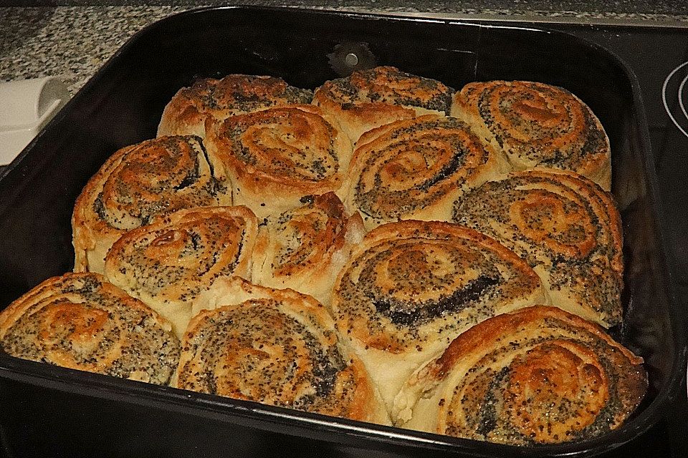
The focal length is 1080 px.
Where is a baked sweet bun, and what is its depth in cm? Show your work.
Pixel: (526, 381)
Opposite edges: (397, 396), (644, 371)
Size in the image = √((644 − 397)² + (396 − 371)²) = 248 px
Physical size ≈ 10.3 cm
Depth = focal length × physical size ÷ size in the image = 1080 × 10.3 ÷ 248 = 44.9 cm
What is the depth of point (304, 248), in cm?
50.7
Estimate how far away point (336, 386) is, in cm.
45.6
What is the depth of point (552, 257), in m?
0.503
